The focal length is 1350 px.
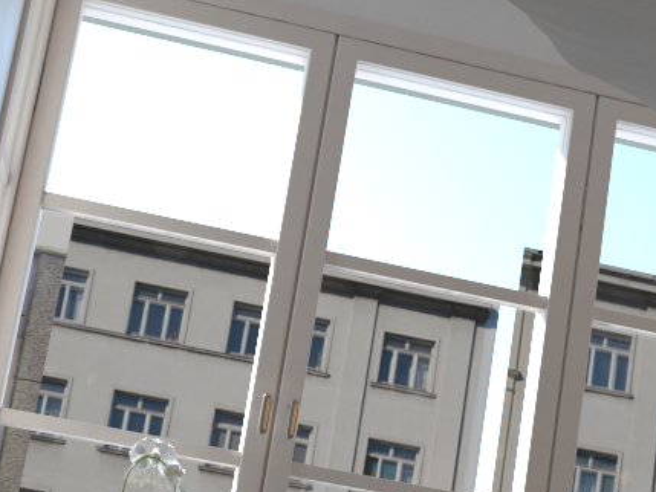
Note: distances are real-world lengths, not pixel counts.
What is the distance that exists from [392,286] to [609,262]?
31.8 meters

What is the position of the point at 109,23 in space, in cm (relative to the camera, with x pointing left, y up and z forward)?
(633, 634, 4043)

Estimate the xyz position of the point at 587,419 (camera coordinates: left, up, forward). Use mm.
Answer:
(-10396, -6906, 53822)

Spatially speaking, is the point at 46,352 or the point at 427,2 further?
the point at 46,352

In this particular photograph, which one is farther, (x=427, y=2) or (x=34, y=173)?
(x=427, y=2)

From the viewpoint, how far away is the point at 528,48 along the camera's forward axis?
11.8 ft

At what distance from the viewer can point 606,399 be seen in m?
53.8

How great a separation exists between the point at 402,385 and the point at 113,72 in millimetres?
30233

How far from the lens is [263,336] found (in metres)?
3.22

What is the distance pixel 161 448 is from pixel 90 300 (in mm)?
59403

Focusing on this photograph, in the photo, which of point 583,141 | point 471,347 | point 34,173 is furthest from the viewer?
point 471,347

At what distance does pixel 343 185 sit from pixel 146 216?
26.9 meters

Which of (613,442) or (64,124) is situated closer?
(64,124)

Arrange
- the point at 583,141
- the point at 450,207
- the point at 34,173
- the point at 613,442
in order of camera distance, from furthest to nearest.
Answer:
1. the point at 613,442
2. the point at 450,207
3. the point at 583,141
4. the point at 34,173

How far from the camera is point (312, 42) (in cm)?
348

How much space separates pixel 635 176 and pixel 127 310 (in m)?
36.7

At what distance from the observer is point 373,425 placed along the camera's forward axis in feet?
191

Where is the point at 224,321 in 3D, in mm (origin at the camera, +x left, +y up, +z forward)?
(4651, -3379, 60603)

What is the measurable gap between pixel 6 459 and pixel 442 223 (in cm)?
3496

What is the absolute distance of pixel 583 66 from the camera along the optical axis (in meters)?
1.52

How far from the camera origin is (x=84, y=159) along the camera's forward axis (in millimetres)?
30947

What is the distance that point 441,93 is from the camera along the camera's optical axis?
1519 inches

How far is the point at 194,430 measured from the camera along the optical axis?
59.4 meters
